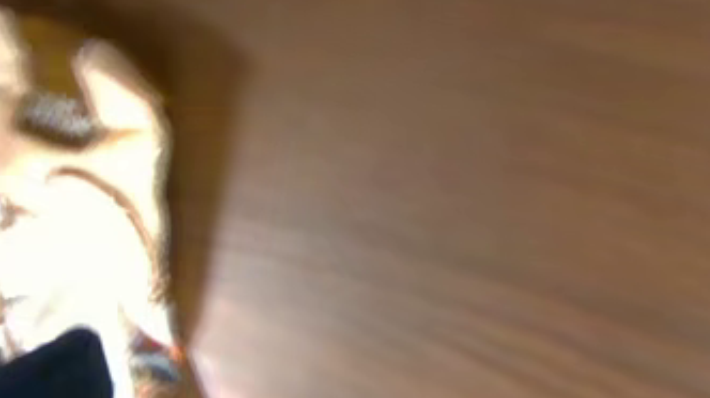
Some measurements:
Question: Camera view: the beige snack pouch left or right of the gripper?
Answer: left

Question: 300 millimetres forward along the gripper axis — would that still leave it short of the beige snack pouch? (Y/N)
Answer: N

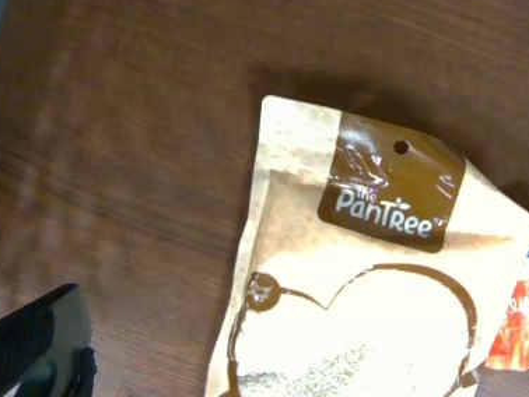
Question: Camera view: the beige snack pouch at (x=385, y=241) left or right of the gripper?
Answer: right

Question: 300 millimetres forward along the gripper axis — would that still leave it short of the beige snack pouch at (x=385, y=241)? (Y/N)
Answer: N

